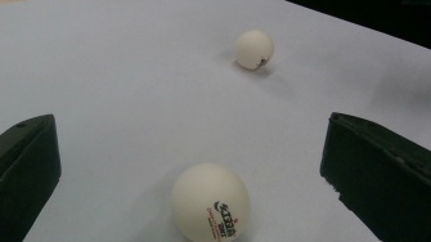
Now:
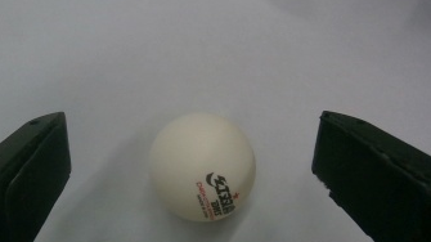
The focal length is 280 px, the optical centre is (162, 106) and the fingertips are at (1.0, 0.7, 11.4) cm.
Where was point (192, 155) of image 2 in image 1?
[203, 190]
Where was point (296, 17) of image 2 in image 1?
[281, 98]
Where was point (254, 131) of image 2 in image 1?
[250, 185]
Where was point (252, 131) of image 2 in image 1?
[249, 185]
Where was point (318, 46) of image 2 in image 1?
[300, 120]
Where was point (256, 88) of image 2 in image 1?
[251, 151]
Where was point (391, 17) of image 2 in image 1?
[357, 98]
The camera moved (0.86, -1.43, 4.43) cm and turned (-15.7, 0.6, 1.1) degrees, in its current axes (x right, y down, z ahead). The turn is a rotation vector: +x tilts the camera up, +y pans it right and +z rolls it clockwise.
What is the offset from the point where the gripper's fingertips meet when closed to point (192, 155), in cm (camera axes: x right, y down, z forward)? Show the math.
Match in image 1: (203, 190)
Lens distortion: small
Corrected for the turn = (203, 190) rotated by (15.7, -0.6, -1.1) degrees = (199, 110)
Parallax in y = 110 − 155 = -45 px
Pixels from centre = 110 − 106 = 4 px
Depth = (focal length × move down − pixels from centre × move ahead) ÷ parallax = (280 × (-1.43) − 4 × 4.43) ÷ (-45) = (-400.4 − 17.72) ÷ (-45) = -418.12 ÷ (-45) = 9.3 cm
Right of the camera = (x − centre x) × depth ÷ focal length = (192 − 162) × 9.3 ÷ 280 = 1.0 cm
Down from the camera = (y − centre y) × depth ÷ focal length = (155 − 106) × 9.3 ÷ 280 = 1.6 cm
From the fingertips = (right, down, depth) − fingertips = (1.0, 1.6, 9.3) − (1.0, 0.7, 11.4) = (0.0, 0.9, -2.1) cm
Between the fingers? yes
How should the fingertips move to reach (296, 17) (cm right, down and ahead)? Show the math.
Match in image 1: (281, 98)
Lens distortion: small
Corrected for the turn = (281, 98) rotated by (15.7, -0.6, -1.1) degrees = (282, 16)
Parallax in x = 282 − 296 = -14 px
Pixels from centre = 282 − 162 = 120 px
Depth = (focal length × move right − pixels from centre × move ahead) ÷ parallax = (280 × 0.86 − 120 × 4.43) ÷ (-14) = (240.8 − 531.6) ÷ (-14) = -290.8 ÷ (-14) = 20.8 cm
Right of the camera = (x − centre x) × depth ÷ focal length = (296 − 162) × 20.8 ÷ 280 = 10.0 cm
Down from the camera = (y − centre y) × depth ÷ focal length = (17 − 106) × 20.8 ÷ 280 = -6.6 cm
From the fingertips = (right, down, depth) − fingertips = (10.0, -6.6, 20.8) − (1.0, 0.7, 11.4) = (9.0, -7.3, 9.4) cm
Between the fingers? no
